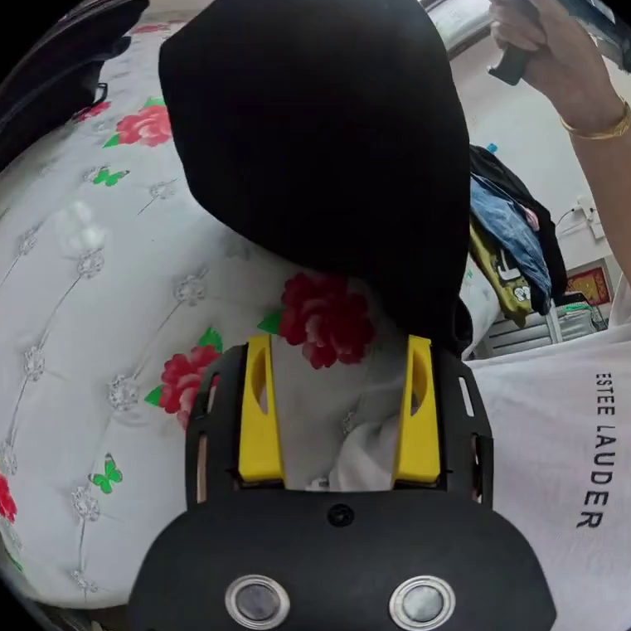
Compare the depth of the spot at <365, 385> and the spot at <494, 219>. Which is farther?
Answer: The spot at <494, 219>.
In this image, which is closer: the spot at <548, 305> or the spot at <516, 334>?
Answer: The spot at <548, 305>.
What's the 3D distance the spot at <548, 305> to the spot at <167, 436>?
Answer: Approx. 1.088 m.
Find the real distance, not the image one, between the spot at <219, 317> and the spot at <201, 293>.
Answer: Approx. 0.033 m.
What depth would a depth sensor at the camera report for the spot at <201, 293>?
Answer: Approx. 0.229 m.
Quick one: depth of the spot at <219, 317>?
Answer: Approx. 0.229 m.
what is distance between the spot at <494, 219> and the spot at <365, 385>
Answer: Approx. 0.801 m.
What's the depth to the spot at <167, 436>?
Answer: Approx. 0.172 m.
